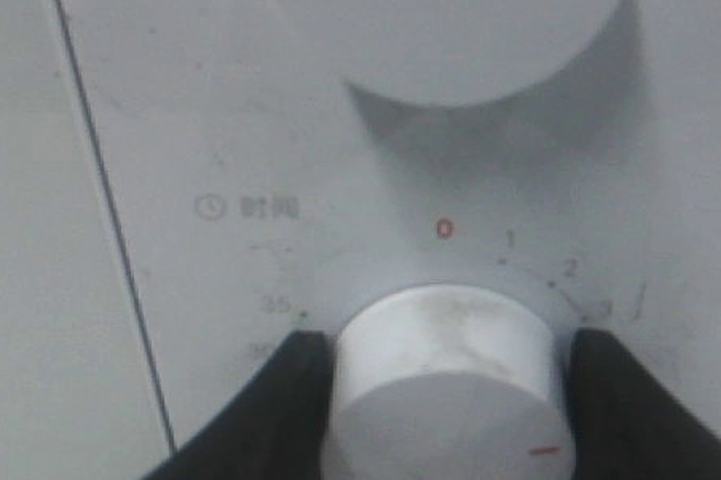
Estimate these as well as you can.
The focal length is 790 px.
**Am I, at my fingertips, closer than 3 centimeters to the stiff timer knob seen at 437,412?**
Yes

